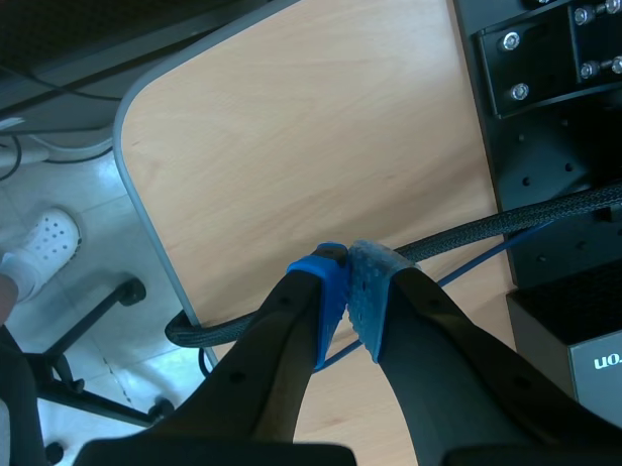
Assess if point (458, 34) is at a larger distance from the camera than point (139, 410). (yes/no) no
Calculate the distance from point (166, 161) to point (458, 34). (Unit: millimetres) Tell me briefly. Approximately 209 mm.
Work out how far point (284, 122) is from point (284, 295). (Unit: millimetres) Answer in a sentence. I get 192 mm.
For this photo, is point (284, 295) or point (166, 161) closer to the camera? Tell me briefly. Looks like point (284, 295).
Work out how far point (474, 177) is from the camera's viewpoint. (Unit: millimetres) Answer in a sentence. Point (474, 177) sits about 281 mm away.
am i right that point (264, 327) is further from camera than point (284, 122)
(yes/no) no
